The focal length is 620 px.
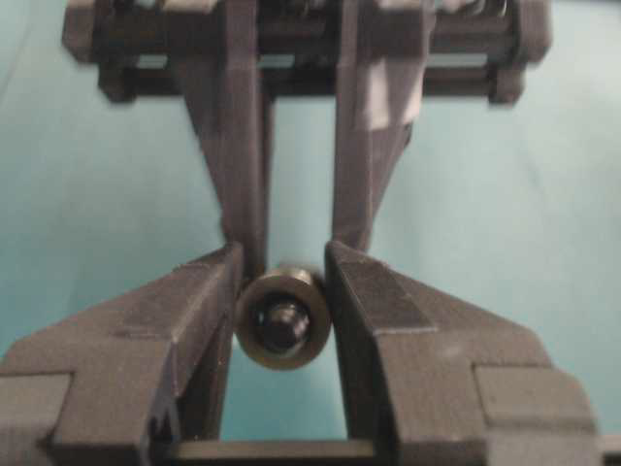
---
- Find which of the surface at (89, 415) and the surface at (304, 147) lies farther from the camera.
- The surface at (304, 147) lies farther out.
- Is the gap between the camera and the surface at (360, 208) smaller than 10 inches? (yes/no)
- yes
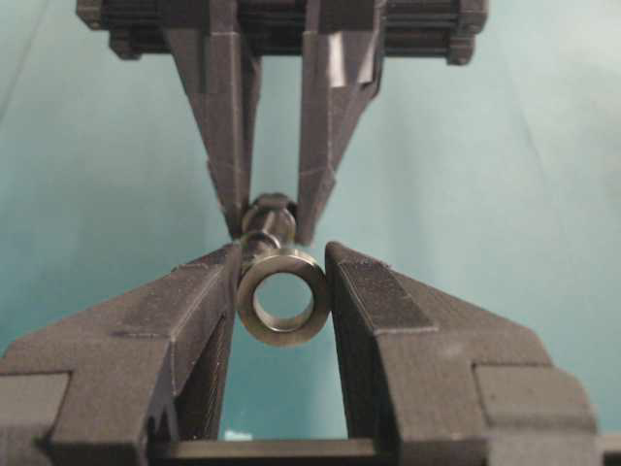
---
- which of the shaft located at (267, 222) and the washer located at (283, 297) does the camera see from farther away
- That would be the washer.
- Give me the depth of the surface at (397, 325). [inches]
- It's 3.5 inches away.
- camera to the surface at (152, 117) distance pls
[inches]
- 14.1 inches, roughly.
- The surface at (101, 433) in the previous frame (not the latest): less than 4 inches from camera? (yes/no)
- yes
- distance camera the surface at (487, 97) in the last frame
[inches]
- Roughly 15.5 inches.
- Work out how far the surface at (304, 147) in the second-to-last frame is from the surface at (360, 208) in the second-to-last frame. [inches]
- Best guess: 7.4 inches.
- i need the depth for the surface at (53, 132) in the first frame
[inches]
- Its depth is about 12.8 inches.
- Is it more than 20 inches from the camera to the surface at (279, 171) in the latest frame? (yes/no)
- no
